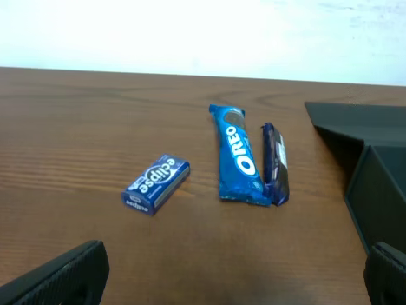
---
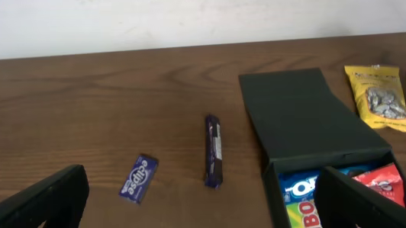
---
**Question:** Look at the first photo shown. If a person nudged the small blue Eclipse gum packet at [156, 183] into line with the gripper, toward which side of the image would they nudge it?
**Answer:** right

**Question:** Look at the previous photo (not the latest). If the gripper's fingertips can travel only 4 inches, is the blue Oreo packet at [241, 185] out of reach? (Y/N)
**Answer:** Y

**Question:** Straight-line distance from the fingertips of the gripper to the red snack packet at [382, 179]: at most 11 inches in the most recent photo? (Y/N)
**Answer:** N

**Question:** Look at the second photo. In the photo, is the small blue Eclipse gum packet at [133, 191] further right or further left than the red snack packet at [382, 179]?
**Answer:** left

